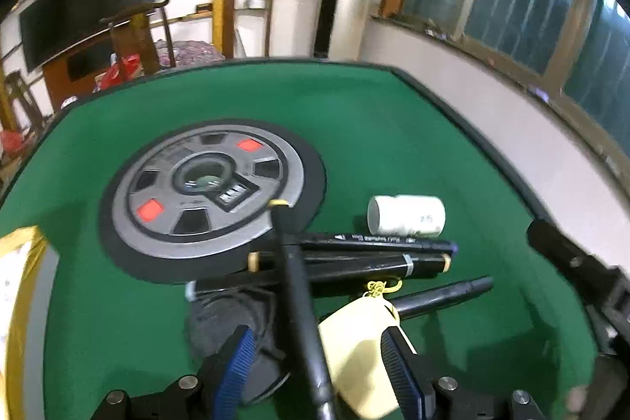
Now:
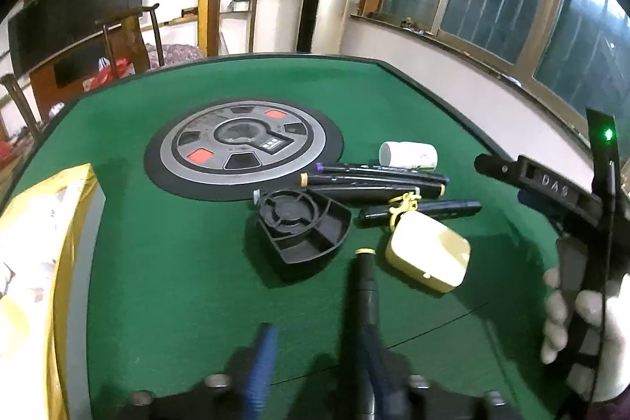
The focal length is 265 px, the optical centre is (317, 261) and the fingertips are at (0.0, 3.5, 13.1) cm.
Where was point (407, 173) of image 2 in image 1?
[399, 243]
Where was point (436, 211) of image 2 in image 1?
[433, 303]
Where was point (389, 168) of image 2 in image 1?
[374, 238]
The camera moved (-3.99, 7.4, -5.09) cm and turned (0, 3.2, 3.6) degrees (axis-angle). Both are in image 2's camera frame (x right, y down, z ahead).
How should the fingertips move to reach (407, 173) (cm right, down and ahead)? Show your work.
In image 1: (399, 243)
Lens distortion: too large to triangulate
Depth ≈ 24.0 cm
Right of the camera ≈ 8.9 cm
Down from the camera ≈ -8.7 cm
Offset = (right, down, depth) − fingertips = (8.9, -8.7, 24.0) − (0.0, 3.5, 13.1) = (8.9, -12.2, 10.9) cm
Would closing now pinch that exact spot? no
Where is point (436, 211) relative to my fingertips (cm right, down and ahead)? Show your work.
In image 1: (433, 303)
Lens distortion: too large to triangulate
Depth ≈ 22.4 cm
Right of the camera ≈ 11.1 cm
Down from the camera ≈ -4.6 cm
Offset = (right, down, depth) − fingertips = (11.1, -4.6, 22.4) − (0.0, 3.5, 13.1) = (11.1, -8.1, 9.3) cm
Would closing now pinch that exact spot? no
